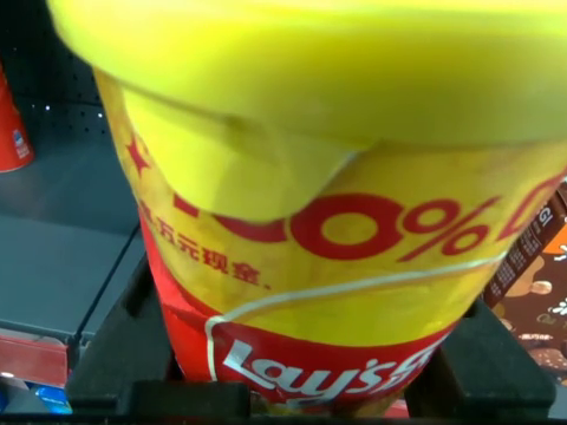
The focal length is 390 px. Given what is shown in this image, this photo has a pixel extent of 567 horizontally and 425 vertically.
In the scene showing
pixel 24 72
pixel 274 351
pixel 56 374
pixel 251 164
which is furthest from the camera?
pixel 24 72

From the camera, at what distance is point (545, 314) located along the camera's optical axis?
26.2 cm

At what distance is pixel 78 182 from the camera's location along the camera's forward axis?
0.423 meters

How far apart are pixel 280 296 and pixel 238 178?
0.021m

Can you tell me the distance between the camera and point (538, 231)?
230 mm

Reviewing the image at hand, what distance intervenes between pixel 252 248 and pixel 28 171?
1.566ft

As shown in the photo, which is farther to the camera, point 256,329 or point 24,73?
point 24,73

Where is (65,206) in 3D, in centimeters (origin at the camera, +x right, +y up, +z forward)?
(-23.1, 0.7, 39.7)

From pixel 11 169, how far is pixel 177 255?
47.8 centimetres

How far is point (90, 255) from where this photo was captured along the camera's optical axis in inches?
13.97

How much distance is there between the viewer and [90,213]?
15.48 inches

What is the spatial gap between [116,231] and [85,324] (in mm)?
100

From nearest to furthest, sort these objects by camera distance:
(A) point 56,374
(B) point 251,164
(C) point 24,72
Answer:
(B) point 251,164 < (A) point 56,374 < (C) point 24,72

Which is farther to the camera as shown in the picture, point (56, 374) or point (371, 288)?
point (56, 374)

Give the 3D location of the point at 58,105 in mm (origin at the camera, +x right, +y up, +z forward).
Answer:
(-278, 133, 460)

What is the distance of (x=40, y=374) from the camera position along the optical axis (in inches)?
12.09

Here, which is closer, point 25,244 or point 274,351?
point 274,351

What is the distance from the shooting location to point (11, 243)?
35.7cm

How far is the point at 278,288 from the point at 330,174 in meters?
0.022

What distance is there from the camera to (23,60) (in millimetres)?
432

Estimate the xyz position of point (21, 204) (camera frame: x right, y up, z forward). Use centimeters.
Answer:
(-27.7, 0.8, 39.3)

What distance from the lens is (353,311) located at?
5.9 cm
